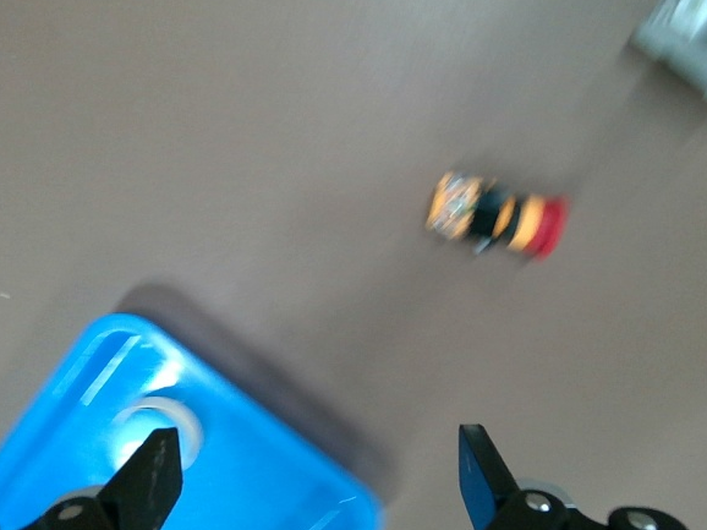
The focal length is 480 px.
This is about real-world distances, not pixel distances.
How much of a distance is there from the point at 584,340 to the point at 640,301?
45 millimetres

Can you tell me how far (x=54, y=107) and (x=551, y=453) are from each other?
17.10 inches

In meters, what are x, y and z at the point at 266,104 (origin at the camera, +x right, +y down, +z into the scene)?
(-0.057, -0.104, 0.305)

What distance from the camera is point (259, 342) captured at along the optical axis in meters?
0.35

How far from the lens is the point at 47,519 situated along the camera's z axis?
0.332 feet

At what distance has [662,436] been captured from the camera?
348 millimetres

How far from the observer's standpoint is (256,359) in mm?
356

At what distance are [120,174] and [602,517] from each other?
17.49 inches

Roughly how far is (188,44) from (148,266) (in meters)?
0.15

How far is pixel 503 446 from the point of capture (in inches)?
14.19

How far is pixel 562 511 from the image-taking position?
10.2cm

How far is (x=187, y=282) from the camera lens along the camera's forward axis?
1.124 ft

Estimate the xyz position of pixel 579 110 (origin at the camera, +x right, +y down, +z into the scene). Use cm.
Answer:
(14.0, -9.6, 29.2)

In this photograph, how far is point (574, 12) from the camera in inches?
10.92

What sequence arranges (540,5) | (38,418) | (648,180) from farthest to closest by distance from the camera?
(38,418) → (648,180) → (540,5)

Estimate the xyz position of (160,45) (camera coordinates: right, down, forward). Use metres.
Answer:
(-0.124, -0.140, 0.300)

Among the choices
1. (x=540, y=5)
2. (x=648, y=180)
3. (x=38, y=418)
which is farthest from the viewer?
(x=38, y=418)

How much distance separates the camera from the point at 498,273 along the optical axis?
1.062 feet

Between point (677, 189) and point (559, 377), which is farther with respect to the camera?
point (559, 377)

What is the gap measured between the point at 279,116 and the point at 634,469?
36.6cm

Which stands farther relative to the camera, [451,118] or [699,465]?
[699,465]

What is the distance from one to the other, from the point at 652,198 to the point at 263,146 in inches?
10.01

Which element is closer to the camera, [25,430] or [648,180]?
[648,180]
